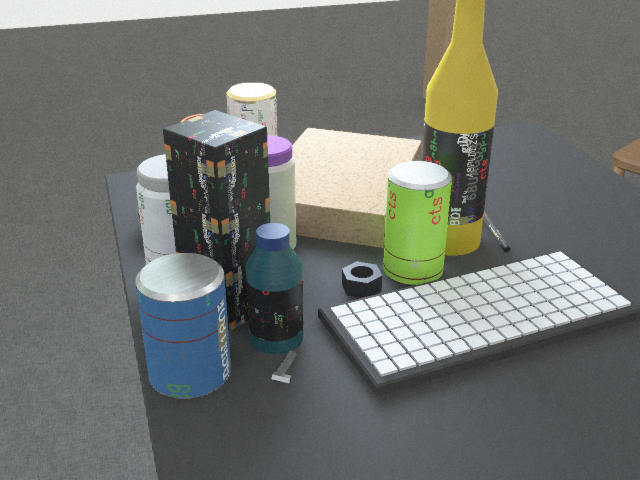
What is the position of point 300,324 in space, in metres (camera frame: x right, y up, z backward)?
(-0.019, -0.080, -0.731)

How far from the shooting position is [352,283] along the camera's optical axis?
80.6cm

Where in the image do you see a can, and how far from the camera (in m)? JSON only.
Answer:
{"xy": [184, 324], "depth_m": 0.630}

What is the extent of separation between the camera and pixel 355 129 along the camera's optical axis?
3357 mm

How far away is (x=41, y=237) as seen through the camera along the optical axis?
2521mm

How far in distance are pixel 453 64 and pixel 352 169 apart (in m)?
0.235

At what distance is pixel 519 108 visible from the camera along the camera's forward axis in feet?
11.773

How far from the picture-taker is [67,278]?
90.69 inches

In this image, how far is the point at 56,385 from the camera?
188.0 cm

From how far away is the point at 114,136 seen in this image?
3.285 metres

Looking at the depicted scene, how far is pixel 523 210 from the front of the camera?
0.986 m

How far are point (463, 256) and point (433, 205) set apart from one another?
5.08 inches

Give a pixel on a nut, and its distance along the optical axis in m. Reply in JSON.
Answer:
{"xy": [361, 279], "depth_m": 0.805}

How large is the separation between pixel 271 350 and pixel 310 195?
0.838 ft

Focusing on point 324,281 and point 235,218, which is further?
point 324,281

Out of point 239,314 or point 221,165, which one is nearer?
point 221,165

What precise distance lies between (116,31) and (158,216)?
172.32 inches

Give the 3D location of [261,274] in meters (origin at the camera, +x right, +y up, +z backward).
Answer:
(-0.053, -0.031, -0.690)

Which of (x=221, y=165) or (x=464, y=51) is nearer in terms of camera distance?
(x=221, y=165)
